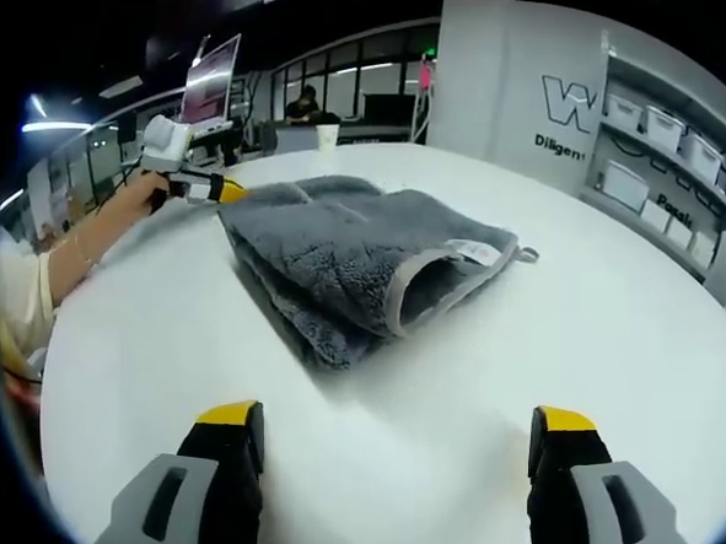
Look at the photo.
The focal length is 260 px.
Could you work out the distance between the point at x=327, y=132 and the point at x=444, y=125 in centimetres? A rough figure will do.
The distance is about 211 centimeters.

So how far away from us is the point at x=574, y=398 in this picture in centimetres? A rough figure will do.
I'd say 11 centimeters.

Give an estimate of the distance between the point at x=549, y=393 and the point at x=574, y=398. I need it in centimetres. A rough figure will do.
That's roughly 2 centimeters.

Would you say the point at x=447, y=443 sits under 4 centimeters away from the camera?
Nope.

